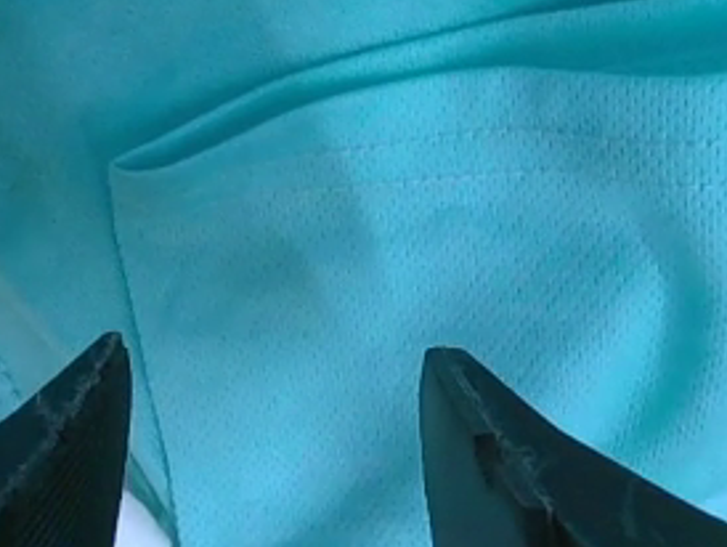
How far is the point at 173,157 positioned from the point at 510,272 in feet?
0.19

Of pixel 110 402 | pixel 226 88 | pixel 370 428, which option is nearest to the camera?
pixel 110 402

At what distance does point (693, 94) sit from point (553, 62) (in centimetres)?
2.2

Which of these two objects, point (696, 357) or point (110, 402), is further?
point (696, 357)

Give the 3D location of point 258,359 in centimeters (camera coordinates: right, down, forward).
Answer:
(-1.8, 1.5, 17.8)

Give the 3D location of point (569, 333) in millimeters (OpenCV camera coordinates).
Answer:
(34, 10, 175)

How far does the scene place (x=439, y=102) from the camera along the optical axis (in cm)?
16.3

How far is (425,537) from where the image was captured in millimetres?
189

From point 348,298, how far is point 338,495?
0.04 m

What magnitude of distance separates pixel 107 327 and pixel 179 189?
0.03 m

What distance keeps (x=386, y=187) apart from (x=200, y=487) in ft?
0.21

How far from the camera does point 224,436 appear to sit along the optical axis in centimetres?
18.2

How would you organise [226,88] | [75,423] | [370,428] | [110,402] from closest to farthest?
[75,423] → [110,402] → [226,88] → [370,428]

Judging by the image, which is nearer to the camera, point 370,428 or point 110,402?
point 110,402

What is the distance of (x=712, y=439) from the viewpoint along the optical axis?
18.9cm

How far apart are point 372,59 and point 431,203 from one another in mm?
25

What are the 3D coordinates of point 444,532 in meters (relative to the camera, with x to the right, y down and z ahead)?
(0.010, 0.031, 0.129)

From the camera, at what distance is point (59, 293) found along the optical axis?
6.45 inches

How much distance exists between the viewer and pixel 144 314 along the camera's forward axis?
0.556ft

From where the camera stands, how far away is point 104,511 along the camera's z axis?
12.6cm

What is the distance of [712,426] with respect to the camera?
0.19m

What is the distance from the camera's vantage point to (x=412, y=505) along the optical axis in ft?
0.61

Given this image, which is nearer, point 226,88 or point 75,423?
point 75,423
